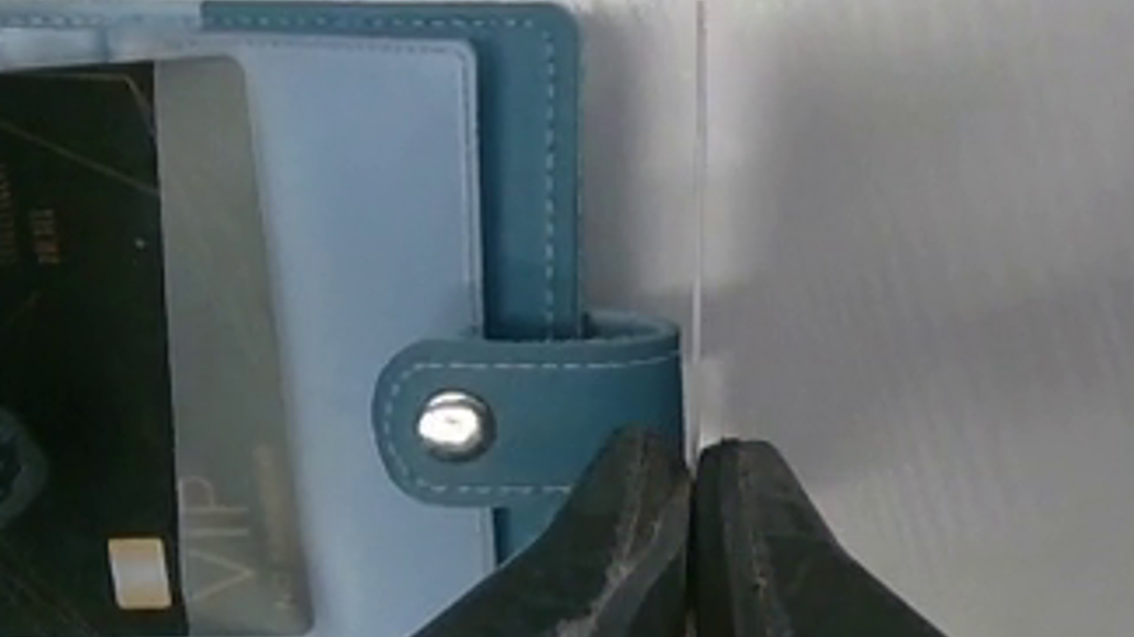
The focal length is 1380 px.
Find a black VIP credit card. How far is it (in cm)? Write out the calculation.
Pixel: (82, 218)
Edge pixels: (62, 67), (131, 633)
Apparent size = √((131 - 62)² + (633 - 67)²) = 570 px
Real size ≈ 8.3 cm
Depth = focal length · real size / apparent size = 1380 · 8.3 / 570 = 20.1 cm
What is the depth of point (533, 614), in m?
0.092
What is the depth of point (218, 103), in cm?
18.9
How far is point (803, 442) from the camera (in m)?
0.209
